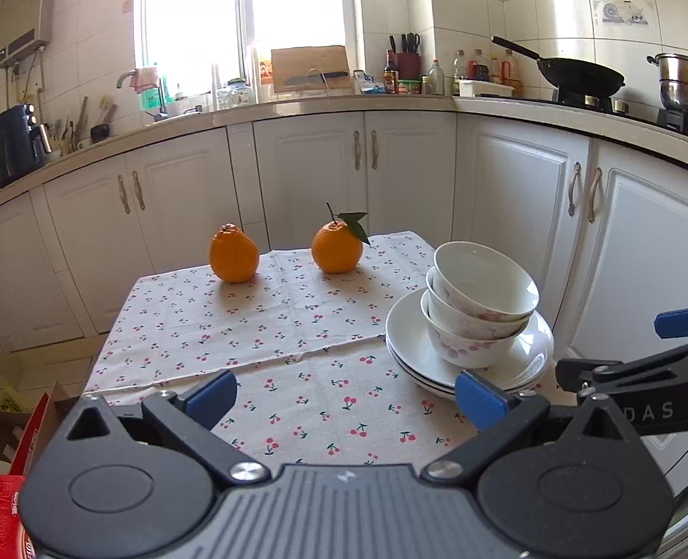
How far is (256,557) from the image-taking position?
3.2cm

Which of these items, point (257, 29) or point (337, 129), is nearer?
point (337, 129)

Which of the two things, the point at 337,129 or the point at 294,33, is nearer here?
the point at 337,129

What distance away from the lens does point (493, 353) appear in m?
0.28

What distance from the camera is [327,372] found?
0.35 meters

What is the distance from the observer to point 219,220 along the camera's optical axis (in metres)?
1.12

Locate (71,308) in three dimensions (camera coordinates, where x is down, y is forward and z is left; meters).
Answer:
(0.108, 1.070, 1.152)

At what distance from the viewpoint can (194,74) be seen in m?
1.28

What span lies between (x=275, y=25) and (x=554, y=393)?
1797mm

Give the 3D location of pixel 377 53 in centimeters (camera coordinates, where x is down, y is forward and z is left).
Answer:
(-112.8, 139.3, -16.4)

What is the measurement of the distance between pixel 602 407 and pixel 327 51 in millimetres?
1688

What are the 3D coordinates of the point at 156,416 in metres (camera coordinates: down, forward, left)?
(0.037, 0.076, 0.052)

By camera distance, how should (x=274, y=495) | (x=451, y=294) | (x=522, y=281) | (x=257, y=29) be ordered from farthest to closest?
(x=257, y=29) → (x=522, y=281) → (x=451, y=294) → (x=274, y=495)

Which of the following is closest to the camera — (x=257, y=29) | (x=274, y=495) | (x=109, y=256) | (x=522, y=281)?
(x=274, y=495)

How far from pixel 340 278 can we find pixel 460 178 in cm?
94.9

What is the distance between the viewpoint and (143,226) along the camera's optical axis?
3.414ft

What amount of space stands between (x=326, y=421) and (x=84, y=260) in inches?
48.63

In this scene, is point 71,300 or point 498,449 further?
point 71,300

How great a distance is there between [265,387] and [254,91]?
55.46 inches

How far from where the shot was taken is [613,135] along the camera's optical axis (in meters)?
0.50

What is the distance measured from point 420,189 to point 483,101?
1.461ft

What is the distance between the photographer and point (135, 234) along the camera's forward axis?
1.04 metres

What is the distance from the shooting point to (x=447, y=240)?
1.42 m
